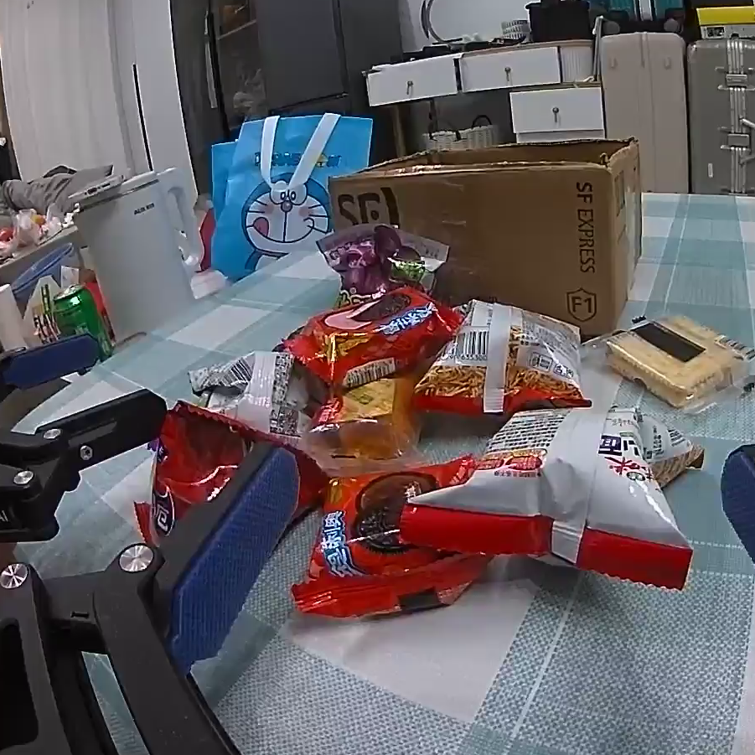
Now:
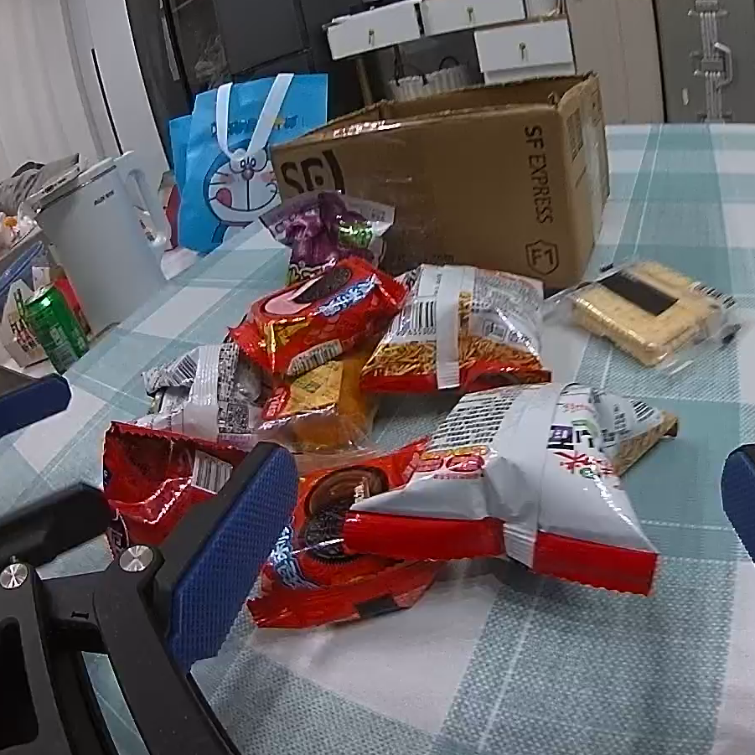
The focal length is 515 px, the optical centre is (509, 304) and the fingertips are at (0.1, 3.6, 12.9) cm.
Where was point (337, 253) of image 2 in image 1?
[388, 284]
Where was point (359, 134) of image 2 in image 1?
[420, 175]
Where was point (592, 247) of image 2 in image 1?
[625, 301]
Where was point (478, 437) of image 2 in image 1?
[535, 443]
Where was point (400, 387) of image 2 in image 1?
[448, 407]
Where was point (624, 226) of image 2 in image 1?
[654, 285]
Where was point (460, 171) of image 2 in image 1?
[513, 218]
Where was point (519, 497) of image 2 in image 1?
[571, 495]
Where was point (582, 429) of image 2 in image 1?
[629, 439]
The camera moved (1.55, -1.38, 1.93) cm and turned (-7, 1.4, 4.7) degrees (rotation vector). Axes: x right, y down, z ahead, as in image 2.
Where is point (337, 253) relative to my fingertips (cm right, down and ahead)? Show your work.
Same point in image 1: (388, 284)
Lens distortion: too large to triangulate
Estimated depth ≈ 28.7 cm
Right of the camera ≈ -10.0 cm
Down from the camera ≈ -3.0 cm
Offset = (right, down, depth) - fingertips = (-10.0, -3.0, 28.7) - (0.1, 3.6, 12.9) = (-10.1, -6.6, 15.8) cm
Between the fingers? no
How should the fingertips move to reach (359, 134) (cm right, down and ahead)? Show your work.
Same point in image 1: (420, 175)
Lens distortion: too large to triangulate
Estimated depth ≈ 27.1 cm
Right of the camera ≈ -8.5 cm
Down from the camera ≈ -9.6 cm
Offset = (right, down, depth) - fingertips = (-8.5, -9.6, 27.1) - (0.1, 3.6, 12.9) = (-8.6, -13.2, 14.2) cm
Between the fingers? no
